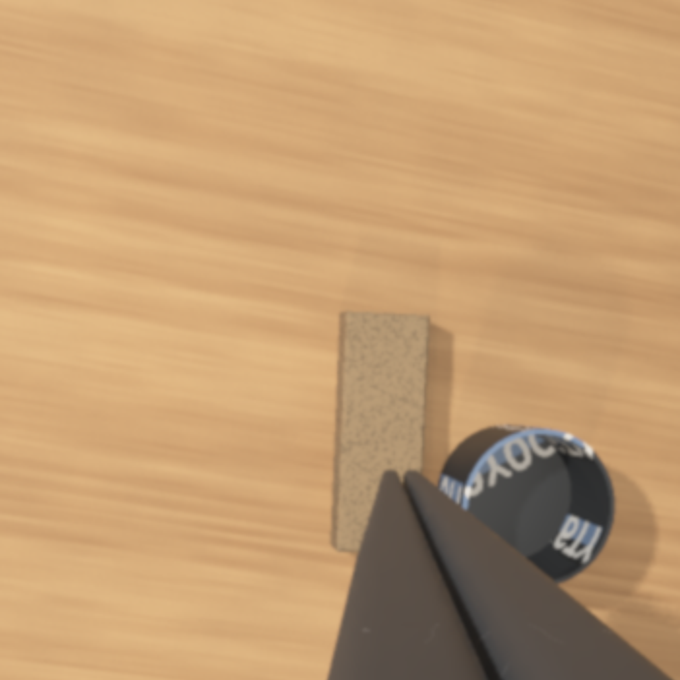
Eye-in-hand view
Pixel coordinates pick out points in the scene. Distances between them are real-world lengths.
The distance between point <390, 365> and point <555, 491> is 6.4 centimetres.
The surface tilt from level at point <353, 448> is 2°.
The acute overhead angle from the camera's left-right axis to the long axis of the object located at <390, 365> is 88°.
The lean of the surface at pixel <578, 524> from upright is 2°.
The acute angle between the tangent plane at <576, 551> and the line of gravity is 1°.
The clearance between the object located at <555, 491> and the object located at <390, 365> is 0.7 centimetres.
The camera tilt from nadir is 11°.
